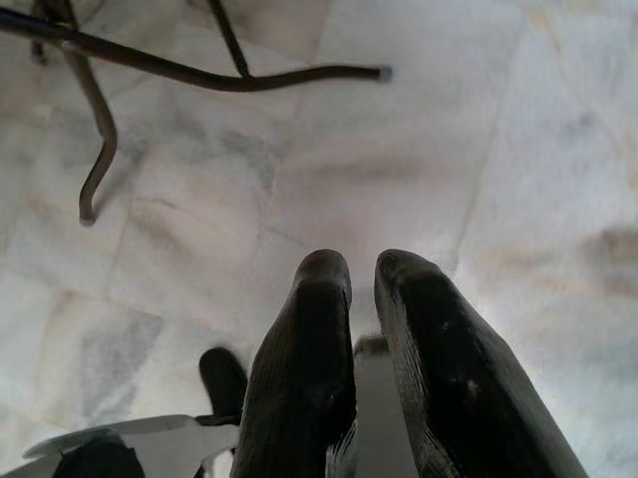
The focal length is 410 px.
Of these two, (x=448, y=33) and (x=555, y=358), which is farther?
(x=448, y=33)

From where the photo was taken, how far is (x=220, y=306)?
2.273ft

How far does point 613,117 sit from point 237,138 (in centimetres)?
60.7

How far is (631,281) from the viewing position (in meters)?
0.562

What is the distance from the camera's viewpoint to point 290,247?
679 mm

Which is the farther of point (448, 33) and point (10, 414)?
point (10, 414)

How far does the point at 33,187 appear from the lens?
87.0 centimetres

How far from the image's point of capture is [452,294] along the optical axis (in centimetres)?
7.4

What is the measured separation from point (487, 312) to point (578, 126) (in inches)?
12.38

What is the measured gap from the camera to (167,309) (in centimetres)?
71.9

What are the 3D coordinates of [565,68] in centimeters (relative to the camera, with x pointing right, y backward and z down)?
(38.5, -62.4, -25.9)

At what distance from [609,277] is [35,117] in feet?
3.797

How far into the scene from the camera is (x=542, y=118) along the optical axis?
620 millimetres

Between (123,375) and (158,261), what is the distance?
0.216 metres

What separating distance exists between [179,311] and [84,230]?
28.3 cm

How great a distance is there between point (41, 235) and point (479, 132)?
88.0 centimetres

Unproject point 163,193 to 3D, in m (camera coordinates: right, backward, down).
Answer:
(-0.295, -0.761, -0.076)

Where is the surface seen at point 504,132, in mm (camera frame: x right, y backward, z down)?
(293, -630, -159)

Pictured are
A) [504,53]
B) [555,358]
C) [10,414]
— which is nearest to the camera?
[555,358]

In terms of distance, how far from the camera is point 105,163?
2.113 ft

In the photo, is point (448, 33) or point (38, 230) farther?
point (38, 230)

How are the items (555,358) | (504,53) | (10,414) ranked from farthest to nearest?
(10,414), (504,53), (555,358)

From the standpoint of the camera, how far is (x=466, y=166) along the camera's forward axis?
2.083ft
